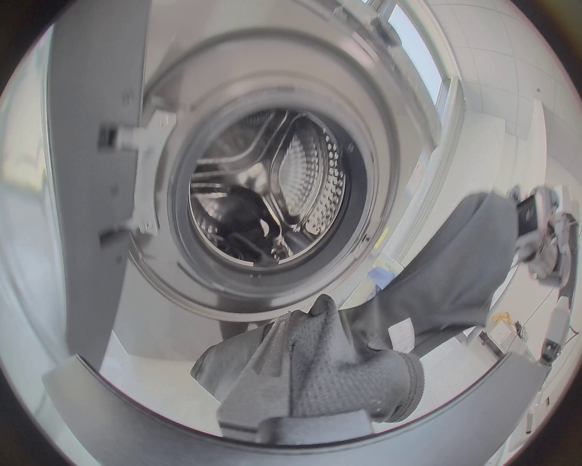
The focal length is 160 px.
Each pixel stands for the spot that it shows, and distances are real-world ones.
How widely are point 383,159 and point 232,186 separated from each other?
0.389 m

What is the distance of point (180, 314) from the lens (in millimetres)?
215

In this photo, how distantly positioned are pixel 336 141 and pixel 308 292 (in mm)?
304

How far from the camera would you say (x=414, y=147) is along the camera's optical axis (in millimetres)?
245

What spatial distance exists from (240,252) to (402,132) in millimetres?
416

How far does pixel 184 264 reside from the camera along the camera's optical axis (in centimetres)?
18.7

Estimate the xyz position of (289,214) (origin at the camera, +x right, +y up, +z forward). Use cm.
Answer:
(-0.5, 6.7, 57.7)

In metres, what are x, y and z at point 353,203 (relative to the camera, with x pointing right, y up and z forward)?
(0.124, 0.059, 0.296)

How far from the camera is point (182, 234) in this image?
169mm

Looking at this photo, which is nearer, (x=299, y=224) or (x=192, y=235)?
(x=192, y=235)

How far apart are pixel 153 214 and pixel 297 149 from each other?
432 millimetres

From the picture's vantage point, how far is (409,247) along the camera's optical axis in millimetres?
1895

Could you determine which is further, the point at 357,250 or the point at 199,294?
the point at 357,250

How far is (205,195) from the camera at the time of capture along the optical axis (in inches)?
16.61

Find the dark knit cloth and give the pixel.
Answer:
(321,364)

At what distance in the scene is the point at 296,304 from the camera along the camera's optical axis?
335 millimetres

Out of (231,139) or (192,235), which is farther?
(231,139)

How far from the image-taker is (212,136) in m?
0.132
